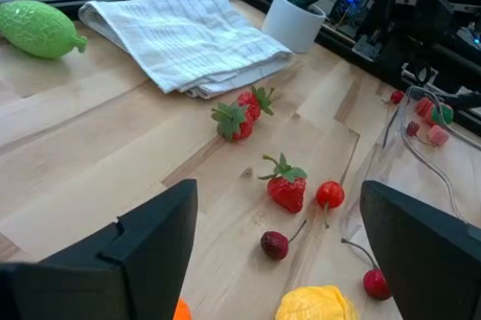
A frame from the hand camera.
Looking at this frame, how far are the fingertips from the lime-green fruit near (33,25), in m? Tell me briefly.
The separation between the fingertips and the lime-green fruit near (33,25) measures 0.290 m.
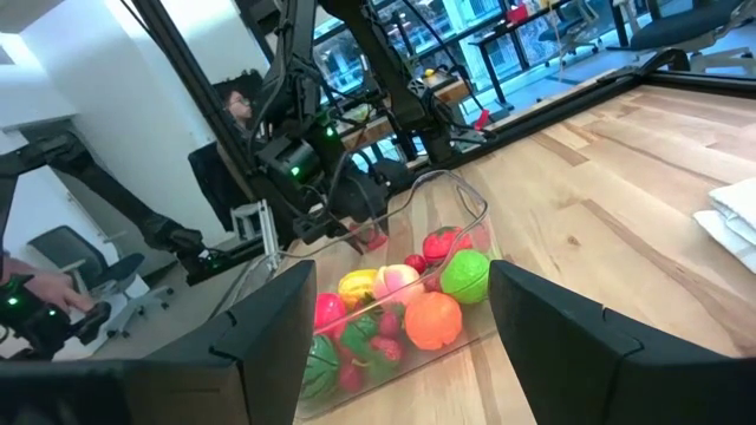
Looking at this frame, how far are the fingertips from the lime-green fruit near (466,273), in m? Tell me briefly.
The separation between the fingertips and the lime-green fruit near (466,273) measures 0.206 m.
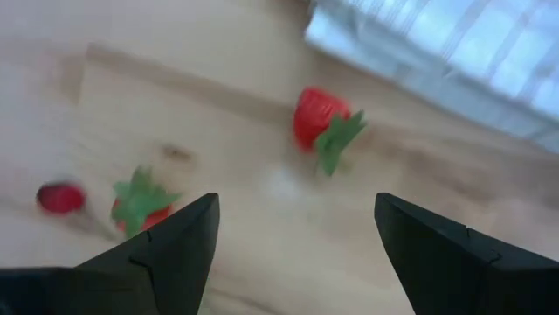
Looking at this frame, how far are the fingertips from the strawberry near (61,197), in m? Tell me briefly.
The separation between the fingertips and the strawberry near (61,197) measures 0.156 m.
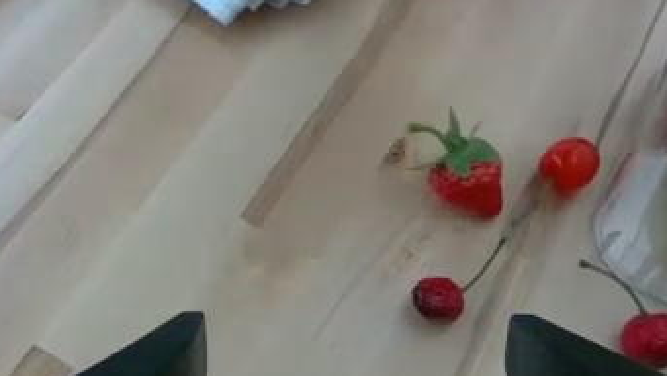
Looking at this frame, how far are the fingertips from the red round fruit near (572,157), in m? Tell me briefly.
The separation between the fingertips and the red round fruit near (572,157) measures 0.212 m.
